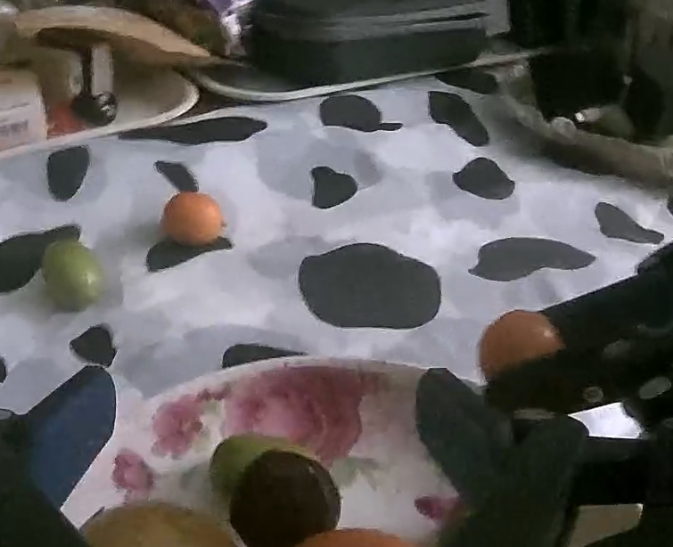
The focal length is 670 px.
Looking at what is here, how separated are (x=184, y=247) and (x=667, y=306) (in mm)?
251

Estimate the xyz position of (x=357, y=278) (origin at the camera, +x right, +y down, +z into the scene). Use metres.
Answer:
(0.011, 0.003, 0.342)

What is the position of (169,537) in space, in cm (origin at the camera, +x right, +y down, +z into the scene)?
(-4.1, 6.8, 15.6)

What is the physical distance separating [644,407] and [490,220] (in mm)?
272

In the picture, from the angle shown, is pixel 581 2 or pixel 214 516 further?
pixel 581 2

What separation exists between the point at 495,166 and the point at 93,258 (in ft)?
0.914

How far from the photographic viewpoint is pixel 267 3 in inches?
20.57

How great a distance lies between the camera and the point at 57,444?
0.108 m

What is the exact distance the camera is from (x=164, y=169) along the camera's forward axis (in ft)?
1.280

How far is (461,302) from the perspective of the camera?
331 mm

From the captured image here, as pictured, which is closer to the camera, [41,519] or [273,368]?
[41,519]

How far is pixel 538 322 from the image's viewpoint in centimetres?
19.5

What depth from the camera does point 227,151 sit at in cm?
41.6

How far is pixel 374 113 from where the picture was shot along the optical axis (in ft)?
1.647

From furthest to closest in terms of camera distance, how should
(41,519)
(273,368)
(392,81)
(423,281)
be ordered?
(392,81) → (423,281) → (273,368) → (41,519)

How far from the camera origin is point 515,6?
665 millimetres

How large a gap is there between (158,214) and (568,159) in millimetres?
304

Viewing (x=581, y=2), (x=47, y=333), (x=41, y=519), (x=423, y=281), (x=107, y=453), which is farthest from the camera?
(x=581, y=2)

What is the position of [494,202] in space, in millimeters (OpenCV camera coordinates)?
(101, -44, 411)

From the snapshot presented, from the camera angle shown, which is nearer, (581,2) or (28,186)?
(28,186)

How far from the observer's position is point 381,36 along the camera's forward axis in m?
0.516

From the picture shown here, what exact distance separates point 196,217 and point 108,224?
5.4cm

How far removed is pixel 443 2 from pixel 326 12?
0.392ft
